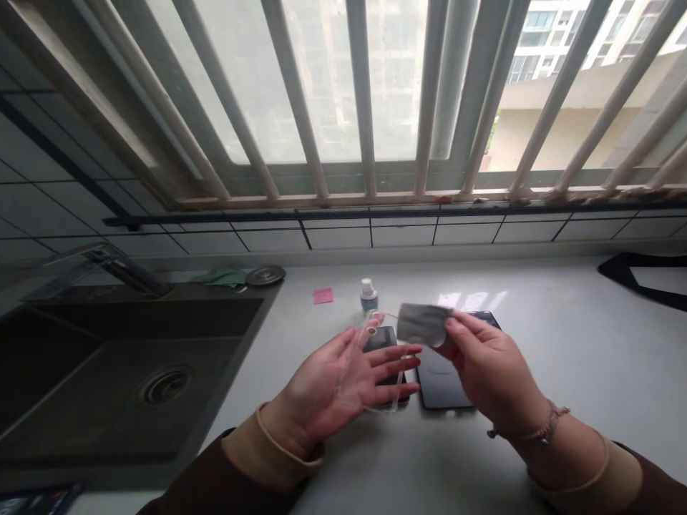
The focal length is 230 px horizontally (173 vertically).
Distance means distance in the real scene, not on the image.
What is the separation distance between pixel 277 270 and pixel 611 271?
78.1cm

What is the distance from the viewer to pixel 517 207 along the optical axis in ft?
1.429

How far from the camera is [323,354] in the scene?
263 millimetres

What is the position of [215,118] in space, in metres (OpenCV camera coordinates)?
(-2.401, -3.580, 4.940)

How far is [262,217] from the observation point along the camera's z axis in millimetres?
523

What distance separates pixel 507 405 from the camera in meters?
0.188

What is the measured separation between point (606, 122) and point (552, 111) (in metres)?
0.100

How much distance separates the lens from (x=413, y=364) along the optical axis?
11.10 inches

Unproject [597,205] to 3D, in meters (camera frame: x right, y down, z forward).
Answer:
(0.539, -0.149, 0.406)

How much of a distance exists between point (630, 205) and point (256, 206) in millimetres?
791

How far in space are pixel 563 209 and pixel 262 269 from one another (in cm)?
70.8

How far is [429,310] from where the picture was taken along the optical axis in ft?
0.892

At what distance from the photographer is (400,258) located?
56.6 cm

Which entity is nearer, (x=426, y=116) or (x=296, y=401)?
(x=296, y=401)

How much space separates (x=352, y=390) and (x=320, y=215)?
1.338 ft

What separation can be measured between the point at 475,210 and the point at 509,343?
1.191 feet

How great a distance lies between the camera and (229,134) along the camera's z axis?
19.971ft

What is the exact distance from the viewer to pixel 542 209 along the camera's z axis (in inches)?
17.00

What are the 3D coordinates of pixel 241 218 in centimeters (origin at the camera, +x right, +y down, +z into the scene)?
(-20.9, -11.0, 52.9)
